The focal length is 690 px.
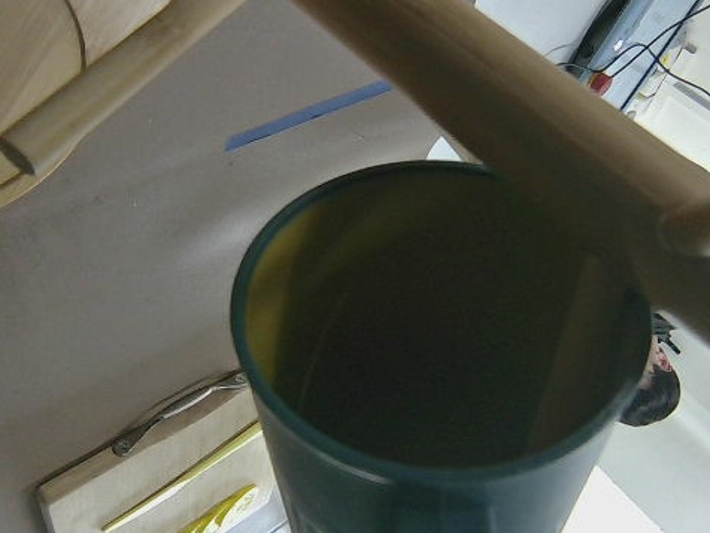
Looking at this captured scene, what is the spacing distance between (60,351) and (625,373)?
36.9 centimetres

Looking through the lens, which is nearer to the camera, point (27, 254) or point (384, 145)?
point (27, 254)

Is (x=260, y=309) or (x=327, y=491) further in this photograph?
(x=260, y=309)

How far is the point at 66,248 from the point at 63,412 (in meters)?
0.152

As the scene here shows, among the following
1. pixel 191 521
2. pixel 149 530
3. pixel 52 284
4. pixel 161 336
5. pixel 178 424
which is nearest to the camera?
pixel 52 284

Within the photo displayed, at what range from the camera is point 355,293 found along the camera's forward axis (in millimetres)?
178

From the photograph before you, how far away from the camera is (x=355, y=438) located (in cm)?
20.1

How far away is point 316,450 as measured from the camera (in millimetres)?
112

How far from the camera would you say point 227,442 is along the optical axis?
25.36 inches

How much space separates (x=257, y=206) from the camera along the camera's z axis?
1.480ft

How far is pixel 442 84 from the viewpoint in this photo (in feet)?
0.468

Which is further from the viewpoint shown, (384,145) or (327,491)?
(384,145)

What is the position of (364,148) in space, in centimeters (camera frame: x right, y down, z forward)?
(0.7, -8.3, 48.9)

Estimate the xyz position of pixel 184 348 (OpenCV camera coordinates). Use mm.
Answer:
(-125, 60, 512)

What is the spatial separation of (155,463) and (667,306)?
528mm

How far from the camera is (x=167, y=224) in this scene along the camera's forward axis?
1.327ft

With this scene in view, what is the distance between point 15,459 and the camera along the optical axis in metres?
0.464

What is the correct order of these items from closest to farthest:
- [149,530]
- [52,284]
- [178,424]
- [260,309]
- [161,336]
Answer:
[260,309], [52,284], [161,336], [178,424], [149,530]

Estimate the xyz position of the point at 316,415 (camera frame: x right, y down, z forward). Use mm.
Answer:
(-10, 41, 191)

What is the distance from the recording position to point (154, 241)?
1.335ft

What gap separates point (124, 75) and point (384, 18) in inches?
2.21

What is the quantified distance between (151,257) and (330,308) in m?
0.264

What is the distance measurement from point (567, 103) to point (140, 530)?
63.7 cm
